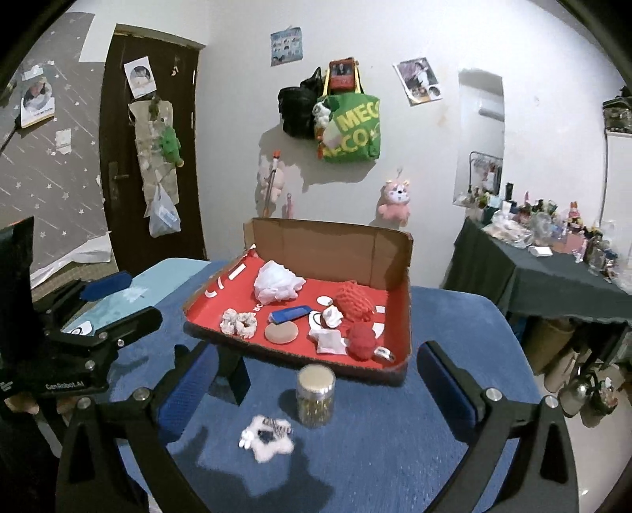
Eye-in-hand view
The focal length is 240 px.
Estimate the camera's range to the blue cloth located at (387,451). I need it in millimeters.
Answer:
~213 mm
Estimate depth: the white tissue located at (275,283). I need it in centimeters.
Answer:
~44.0 cm
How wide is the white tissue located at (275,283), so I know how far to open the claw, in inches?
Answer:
~3.3 in
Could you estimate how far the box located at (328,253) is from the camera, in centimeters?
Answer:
~52.4 cm
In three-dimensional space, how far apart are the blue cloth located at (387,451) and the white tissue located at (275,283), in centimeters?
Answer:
~33.2 cm
